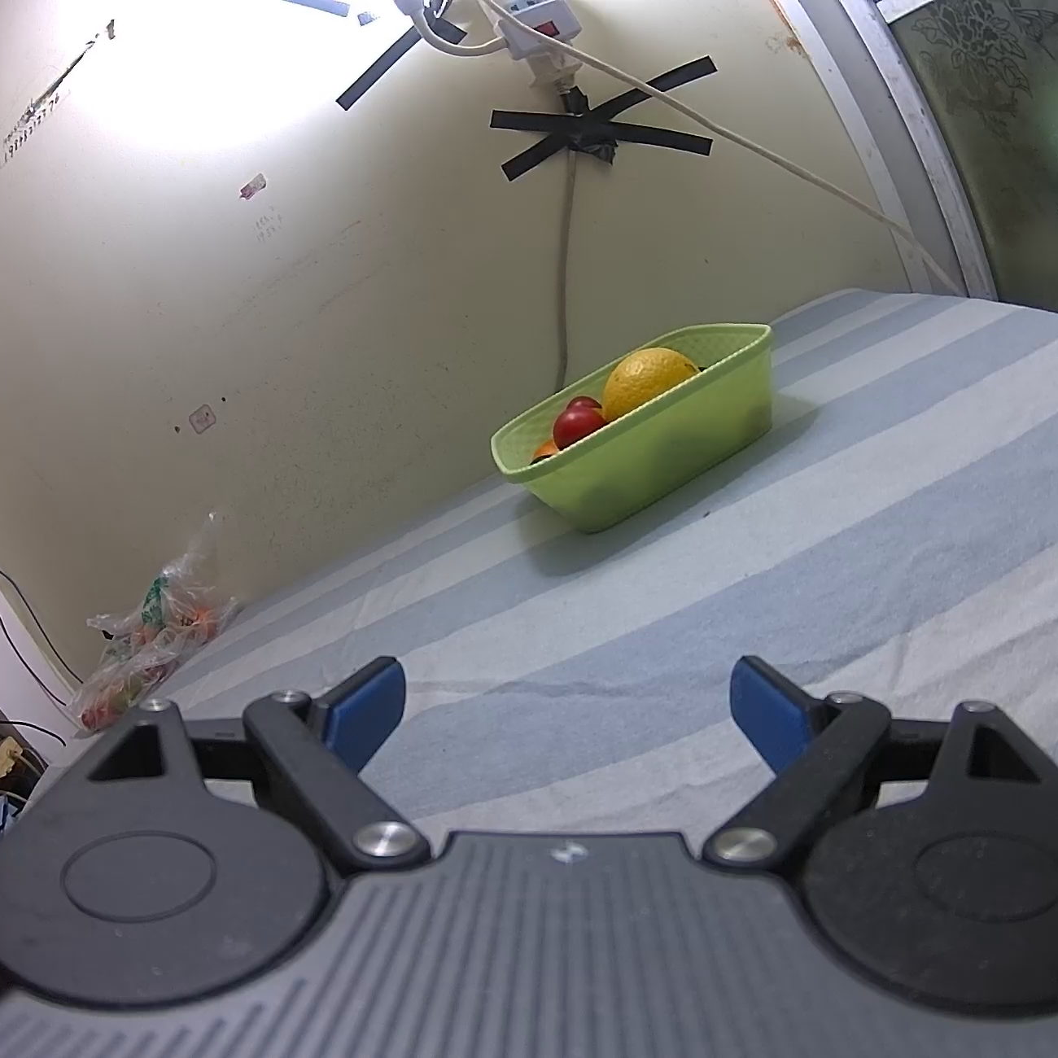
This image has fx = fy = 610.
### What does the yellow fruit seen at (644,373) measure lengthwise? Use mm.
~50 millimetres

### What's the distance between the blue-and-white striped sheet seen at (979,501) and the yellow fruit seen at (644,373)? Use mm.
~184 millimetres

